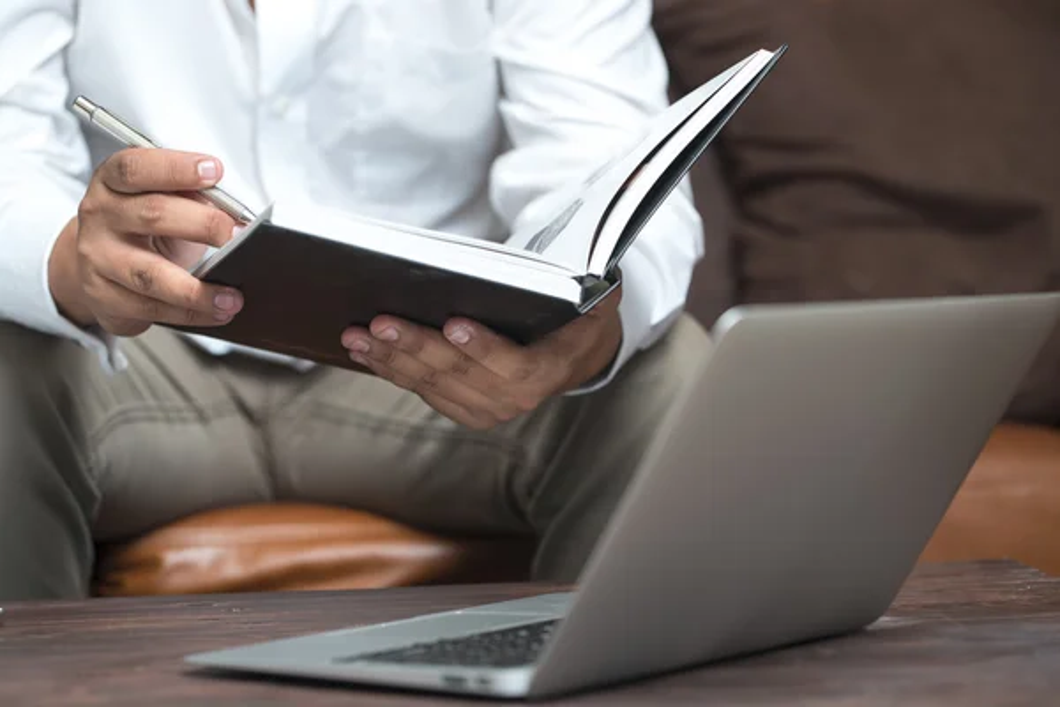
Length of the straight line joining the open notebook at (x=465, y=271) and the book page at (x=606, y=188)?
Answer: About 10.4 centimeters
